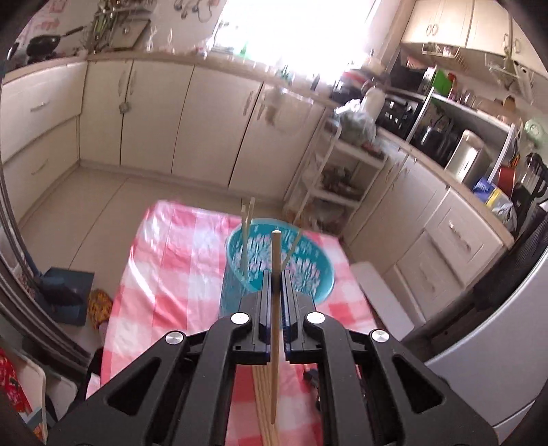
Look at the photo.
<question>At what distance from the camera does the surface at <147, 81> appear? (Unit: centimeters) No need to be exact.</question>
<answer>77 centimetres</answer>
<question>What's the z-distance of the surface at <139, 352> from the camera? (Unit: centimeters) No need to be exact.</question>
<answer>20 centimetres</answer>
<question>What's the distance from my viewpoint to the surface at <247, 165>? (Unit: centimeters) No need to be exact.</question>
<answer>119 centimetres</answer>
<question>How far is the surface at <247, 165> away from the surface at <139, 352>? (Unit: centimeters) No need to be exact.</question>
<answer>111 centimetres</answer>
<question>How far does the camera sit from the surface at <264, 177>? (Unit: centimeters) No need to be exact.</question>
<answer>125 centimetres</answer>
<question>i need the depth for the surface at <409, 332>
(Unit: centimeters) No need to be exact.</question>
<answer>61 centimetres</answer>
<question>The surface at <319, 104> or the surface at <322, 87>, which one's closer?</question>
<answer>The surface at <319, 104></answer>
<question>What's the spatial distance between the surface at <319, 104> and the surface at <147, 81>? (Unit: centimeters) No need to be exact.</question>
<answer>94 centimetres</answer>
